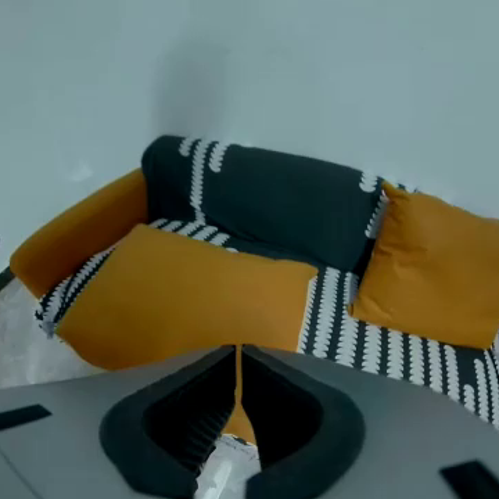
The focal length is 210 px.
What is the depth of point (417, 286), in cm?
36.2
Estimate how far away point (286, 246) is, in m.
0.646
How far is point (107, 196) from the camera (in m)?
0.619
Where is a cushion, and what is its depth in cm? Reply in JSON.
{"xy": [417, 268], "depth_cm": 35.7}
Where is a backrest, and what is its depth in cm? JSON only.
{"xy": [316, 208], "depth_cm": 56.1}
